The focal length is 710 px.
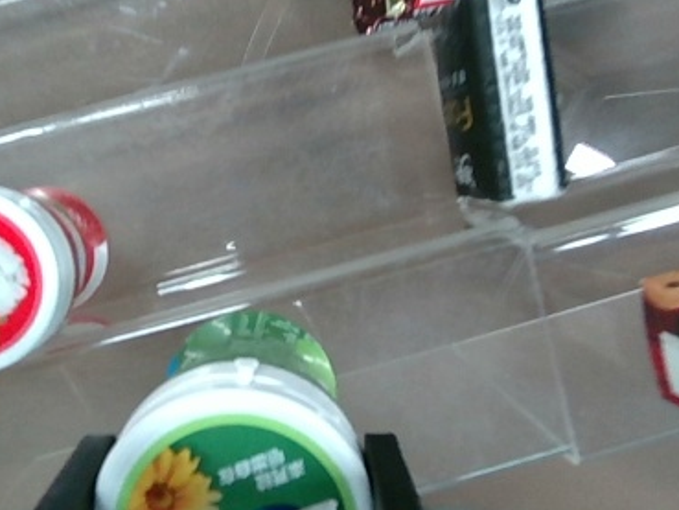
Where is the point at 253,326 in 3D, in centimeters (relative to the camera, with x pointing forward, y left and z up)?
(20.2, 2.5, -2.0)

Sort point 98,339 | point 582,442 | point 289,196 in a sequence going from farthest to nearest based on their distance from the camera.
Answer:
point 289,196
point 582,442
point 98,339

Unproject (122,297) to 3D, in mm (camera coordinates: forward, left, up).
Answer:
(360, 112, -22)

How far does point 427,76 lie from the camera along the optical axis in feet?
1.195

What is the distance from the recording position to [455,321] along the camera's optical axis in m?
0.237

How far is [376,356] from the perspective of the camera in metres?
0.235

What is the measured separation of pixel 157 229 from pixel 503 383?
0.653 ft

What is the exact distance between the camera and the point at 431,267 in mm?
235

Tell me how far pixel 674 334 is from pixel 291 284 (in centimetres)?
11.6

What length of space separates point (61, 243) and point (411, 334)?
114 mm

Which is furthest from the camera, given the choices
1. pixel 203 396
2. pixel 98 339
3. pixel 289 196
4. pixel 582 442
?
pixel 289 196

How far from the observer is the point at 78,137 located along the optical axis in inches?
13.85

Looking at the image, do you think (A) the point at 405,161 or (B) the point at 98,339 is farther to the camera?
(A) the point at 405,161

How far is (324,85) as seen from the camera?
365 mm

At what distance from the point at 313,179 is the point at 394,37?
0.084 metres

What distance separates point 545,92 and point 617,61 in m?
0.155

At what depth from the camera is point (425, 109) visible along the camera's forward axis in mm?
367

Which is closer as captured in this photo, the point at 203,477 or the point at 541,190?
the point at 203,477

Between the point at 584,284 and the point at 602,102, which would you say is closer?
the point at 584,284

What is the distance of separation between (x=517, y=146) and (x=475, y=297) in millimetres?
52

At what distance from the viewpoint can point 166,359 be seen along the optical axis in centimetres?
22.7

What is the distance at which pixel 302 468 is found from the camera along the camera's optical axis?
134 millimetres

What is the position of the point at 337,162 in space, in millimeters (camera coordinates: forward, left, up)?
(369, 1, 48)
